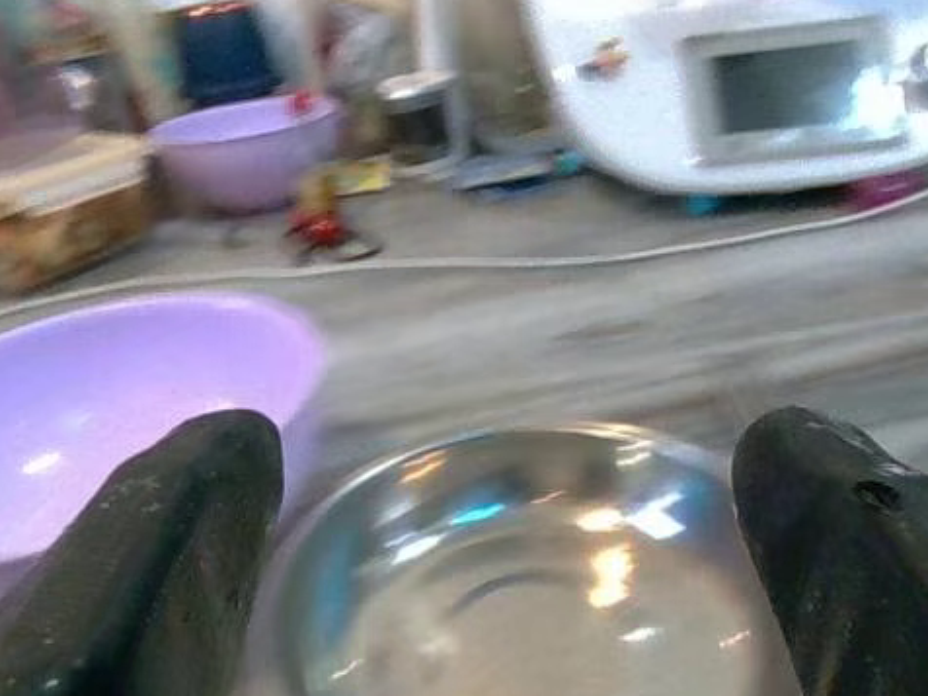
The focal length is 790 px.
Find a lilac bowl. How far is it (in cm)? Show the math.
Location: (238, 154)
Endpoints: (171, 172), (335, 141)
Size in pixels = sqrt((335 - 171)^2 + (172 - 141)^2) = 167 px
Actual size ≈ 12.1 cm
Depth = focal length * actual size / size in pixels = 790 * 12.1 / 167 = 57.2 cm
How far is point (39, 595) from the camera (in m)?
0.061
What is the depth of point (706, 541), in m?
0.219
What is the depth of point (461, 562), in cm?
23.7
